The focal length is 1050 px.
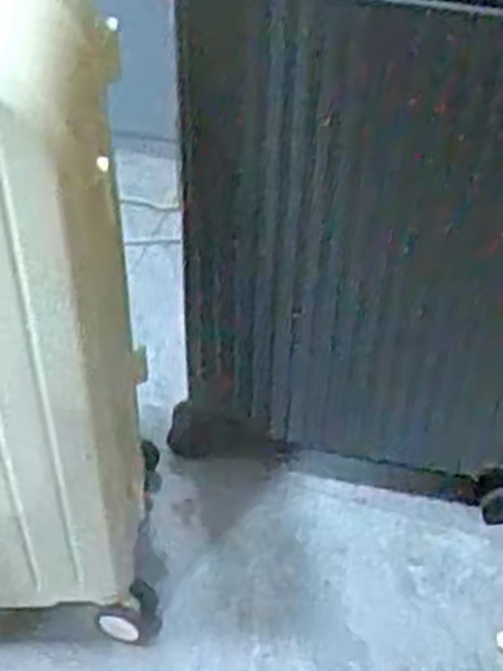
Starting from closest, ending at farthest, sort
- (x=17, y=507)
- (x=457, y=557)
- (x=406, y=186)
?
(x=17, y=507), (x=406, y=186), (x=457, y=557)

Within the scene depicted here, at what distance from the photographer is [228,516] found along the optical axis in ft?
3.851

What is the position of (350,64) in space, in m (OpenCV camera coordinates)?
(0.083, -0.224, 0.906)

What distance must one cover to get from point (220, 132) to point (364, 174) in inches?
5.60

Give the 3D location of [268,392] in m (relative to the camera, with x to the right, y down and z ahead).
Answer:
(0.019, 0.067, 1.196)

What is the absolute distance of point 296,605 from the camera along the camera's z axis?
3.568ft

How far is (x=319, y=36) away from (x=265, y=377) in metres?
0.427

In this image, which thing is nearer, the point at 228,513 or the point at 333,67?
the point at 333,67

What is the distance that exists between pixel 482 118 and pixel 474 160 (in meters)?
0.058

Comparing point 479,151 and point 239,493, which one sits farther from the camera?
point 239,493

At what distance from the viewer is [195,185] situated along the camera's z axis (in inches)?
42.02

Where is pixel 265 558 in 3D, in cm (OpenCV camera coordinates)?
(1.5, 24.6, 113.4)

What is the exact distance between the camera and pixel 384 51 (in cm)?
88.4

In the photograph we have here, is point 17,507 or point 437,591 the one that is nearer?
point 17,507

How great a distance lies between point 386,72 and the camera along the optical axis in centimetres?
89.9

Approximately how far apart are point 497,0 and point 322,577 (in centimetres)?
59.8

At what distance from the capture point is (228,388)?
1196mm

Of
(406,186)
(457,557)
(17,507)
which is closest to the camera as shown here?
(17,507)

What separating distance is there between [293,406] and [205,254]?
0.677ft

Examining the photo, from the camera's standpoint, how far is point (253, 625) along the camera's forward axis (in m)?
1.075

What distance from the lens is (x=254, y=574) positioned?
44.09 inches

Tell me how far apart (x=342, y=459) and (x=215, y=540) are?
17.4 centimetres

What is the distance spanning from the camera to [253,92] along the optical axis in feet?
3.148
